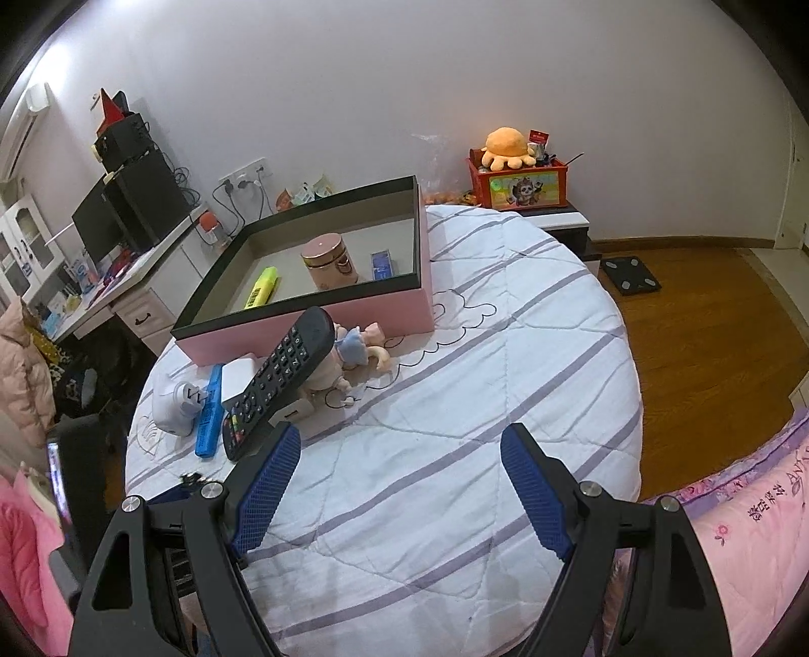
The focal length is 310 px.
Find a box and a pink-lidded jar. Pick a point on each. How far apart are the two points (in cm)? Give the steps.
Box: at (377, 218), depth ≈ 41.7 cm
Pink-lidded jar: at (327, 259), depth ≈ 29.2 cm
Difference in the image plane ≈ 10.5 cm
Depth difference = 41.7 - 29.2 = 12.5 cm
Total distance = √(difference in the image plane² + depth difference²) = √(10.5² + 12.5²) = 16.3 cm
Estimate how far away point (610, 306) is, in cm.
23.0
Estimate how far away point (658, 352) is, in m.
0.89
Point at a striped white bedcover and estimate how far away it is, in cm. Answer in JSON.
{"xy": [400, 544], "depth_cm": 15.4}
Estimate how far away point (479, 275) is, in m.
0.29
